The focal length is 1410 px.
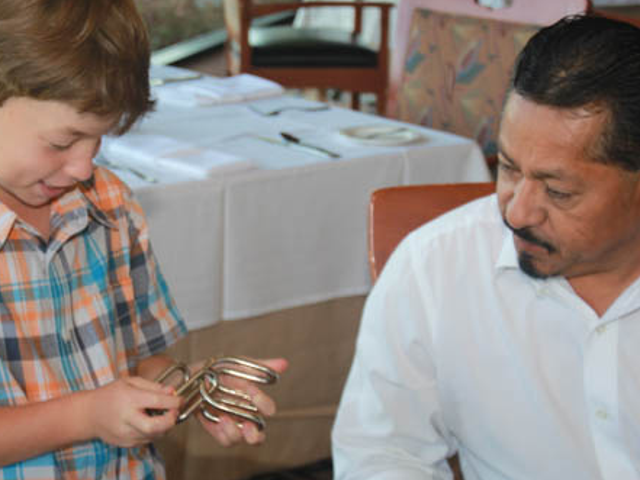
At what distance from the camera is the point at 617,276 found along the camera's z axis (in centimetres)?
161

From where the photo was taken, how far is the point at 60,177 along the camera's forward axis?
4.60 ft

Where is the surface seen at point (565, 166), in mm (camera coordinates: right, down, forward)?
(259, -78, 1500)

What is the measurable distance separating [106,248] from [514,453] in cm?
52

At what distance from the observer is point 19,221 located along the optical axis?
143 cm

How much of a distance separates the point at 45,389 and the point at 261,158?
1211 millimetres

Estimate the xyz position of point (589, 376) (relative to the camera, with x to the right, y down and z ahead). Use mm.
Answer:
(298, 150, 1577)

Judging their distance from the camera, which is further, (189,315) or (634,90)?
(189,315)

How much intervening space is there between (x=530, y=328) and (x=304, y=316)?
1111 mm

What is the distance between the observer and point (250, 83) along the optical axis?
3.15 metres

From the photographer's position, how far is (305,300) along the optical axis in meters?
2.67

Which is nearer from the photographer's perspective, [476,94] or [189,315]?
[189,315]

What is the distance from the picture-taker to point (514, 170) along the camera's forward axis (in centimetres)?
153

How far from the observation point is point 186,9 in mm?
7261

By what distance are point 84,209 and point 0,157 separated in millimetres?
127

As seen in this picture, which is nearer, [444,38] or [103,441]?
[103,441]

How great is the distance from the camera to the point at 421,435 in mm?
1642

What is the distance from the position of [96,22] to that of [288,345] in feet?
4.63

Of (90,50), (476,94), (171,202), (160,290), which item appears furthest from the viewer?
(476,94)

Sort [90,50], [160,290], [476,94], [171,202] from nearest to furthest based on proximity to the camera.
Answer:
1. [90,50]
2. [160,290]
3. [171,202]
4. [476,94]

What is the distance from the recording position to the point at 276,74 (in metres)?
4.83

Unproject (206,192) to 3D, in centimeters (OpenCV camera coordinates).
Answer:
(-20, -8, 243)

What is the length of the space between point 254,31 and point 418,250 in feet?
11.3
